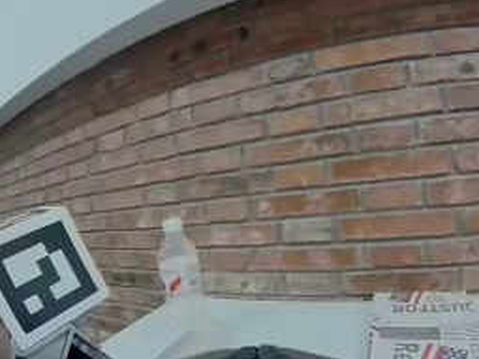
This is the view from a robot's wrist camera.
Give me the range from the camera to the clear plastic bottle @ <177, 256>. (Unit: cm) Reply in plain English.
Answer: 46.6 cm or so.
